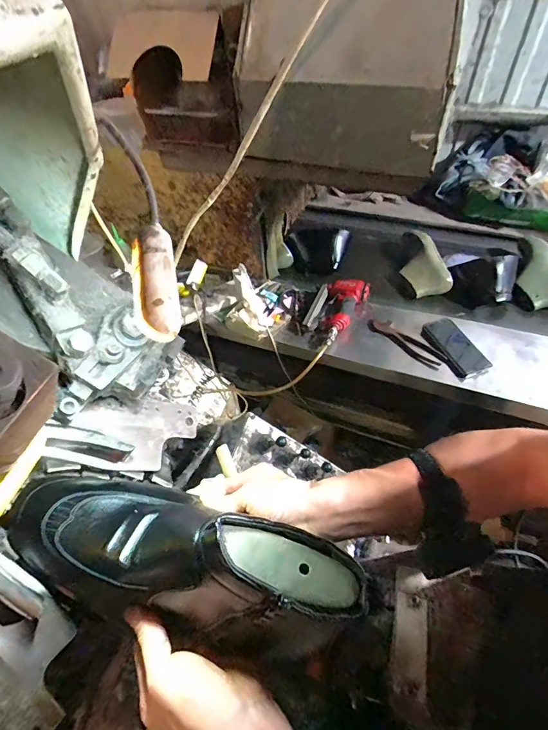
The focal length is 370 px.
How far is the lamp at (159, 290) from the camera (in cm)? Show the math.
Edges: (147, 226), (163, 341)
True size across the line of sight ≈ 6.8 cm
Apparent size = √((163 - 147)² + (341 - 226)²) = 116 px
Distance = focal length · true size / apparent size = 370 · 6.8 / 116 = 21.7 cm
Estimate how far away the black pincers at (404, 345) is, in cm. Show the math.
Edges: (368, 319), (447, 364)
True size across the line of sight ≈ 23.8 cm
Apparent size = √((447 - 368)² + (364 - 319)²) = 91 px
Distance = focal length · true size / apparent size = 370 · 23.8 / 91 = 96.8 cm
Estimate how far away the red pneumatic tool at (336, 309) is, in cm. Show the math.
Edges: (357, 279), (311, 346)
True size across the line of sight ≈ 22.8 cm
Apparent size = √((357 - 311)² + (346 - 279)²) = 81 px
Distance = focal length · true size / apparent size = 370 · 22.8 / 81 = 104.1 cm
